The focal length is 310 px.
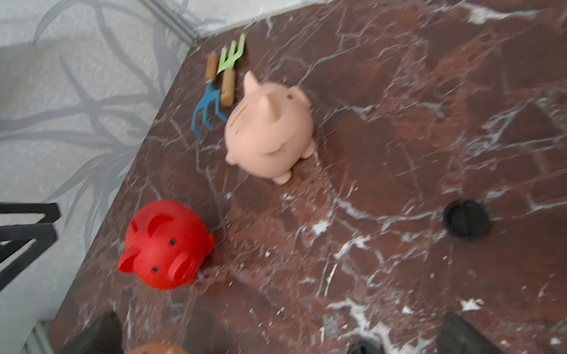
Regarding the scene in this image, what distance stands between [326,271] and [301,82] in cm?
27.5

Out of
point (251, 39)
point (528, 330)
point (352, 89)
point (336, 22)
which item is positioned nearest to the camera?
point (528, 330)

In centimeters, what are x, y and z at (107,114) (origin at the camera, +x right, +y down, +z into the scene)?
(-42.6, -14.3, 74.1)

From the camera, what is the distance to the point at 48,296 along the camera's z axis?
2.335 ft

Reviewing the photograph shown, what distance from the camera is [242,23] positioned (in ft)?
2.291

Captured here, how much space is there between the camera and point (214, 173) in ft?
1.757

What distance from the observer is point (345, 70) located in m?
0.447

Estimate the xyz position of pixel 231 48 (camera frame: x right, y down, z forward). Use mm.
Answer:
(-114, -263, 662)

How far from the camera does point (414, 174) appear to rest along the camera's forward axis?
1.096 feet

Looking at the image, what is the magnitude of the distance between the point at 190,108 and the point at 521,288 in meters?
0.610

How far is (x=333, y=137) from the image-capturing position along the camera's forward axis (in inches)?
16.35

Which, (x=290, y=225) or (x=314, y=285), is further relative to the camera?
(x=290, y=225)

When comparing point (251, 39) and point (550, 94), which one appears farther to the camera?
point (251, 39)

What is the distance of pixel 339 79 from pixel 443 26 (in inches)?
5.55

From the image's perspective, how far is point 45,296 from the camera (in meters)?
0.706

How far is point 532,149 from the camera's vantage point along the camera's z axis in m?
0.281

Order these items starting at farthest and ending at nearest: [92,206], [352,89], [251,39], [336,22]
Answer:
[92,206], [251,39], [336,22], [352,89]

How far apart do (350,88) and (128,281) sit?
47.8 centimetres

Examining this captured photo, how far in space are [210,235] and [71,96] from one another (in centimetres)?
49.4

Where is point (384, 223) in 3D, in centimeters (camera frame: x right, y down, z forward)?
(10.5, 4.4, 33.5)

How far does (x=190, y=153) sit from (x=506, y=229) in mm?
501

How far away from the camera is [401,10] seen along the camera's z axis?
42.7 cm
